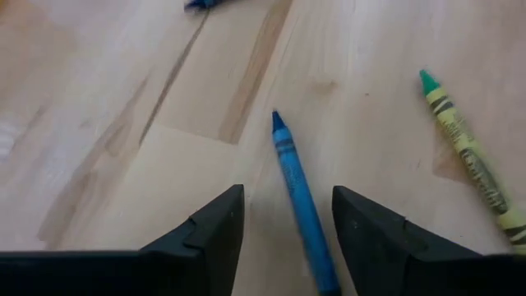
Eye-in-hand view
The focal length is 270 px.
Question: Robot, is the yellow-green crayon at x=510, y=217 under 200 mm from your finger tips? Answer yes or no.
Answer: Yes

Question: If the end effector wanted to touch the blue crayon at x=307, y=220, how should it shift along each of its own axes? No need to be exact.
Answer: Right by 7 mm, then down by 6 mm, then back by 8 mm

